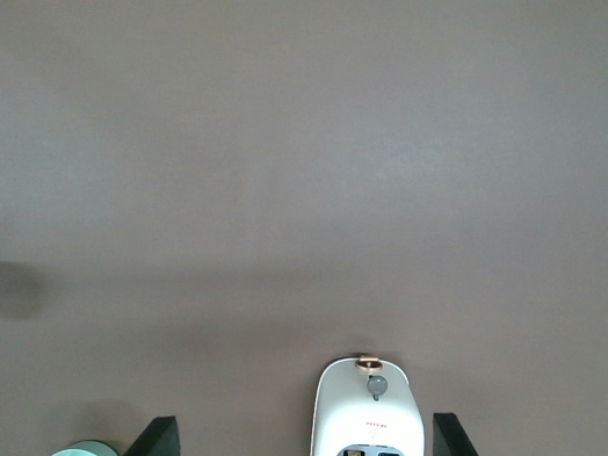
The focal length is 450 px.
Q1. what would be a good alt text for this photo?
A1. a mostly bare greyish-beige surface with a white rounded device and a pale mint object at the bottom edge, near two dark gripper fingers.

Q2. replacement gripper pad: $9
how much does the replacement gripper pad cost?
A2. $9

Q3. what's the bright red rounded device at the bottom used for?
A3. it's white, not red, and its use isn't clear

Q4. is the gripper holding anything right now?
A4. doesn't look like it, the fingers are wide apart

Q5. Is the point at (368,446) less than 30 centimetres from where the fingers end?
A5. No

